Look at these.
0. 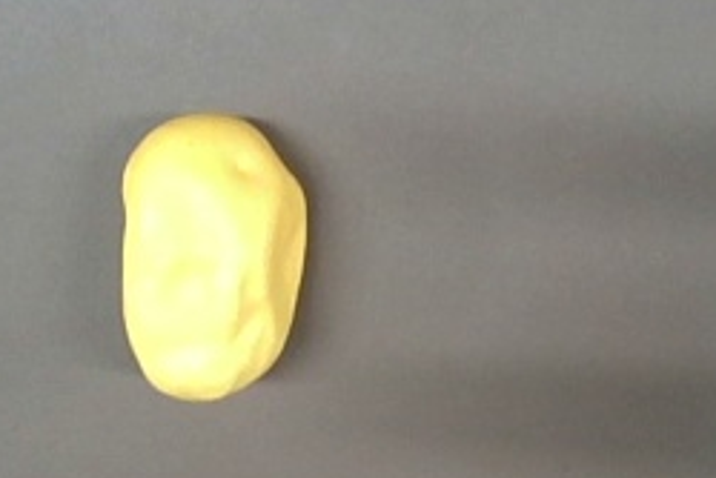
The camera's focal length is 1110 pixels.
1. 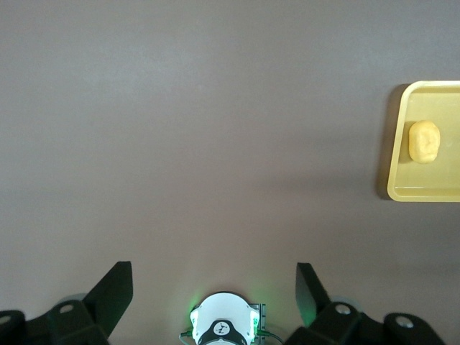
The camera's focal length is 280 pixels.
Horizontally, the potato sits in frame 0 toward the left.
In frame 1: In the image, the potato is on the right.
